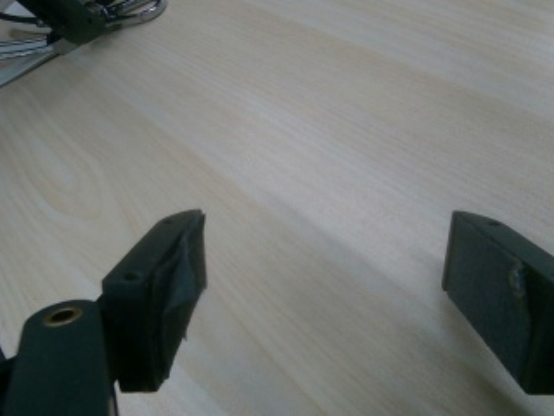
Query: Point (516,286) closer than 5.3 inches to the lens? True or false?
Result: True.
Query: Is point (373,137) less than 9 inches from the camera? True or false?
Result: True.
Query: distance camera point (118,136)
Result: Close to 7.4 inches.
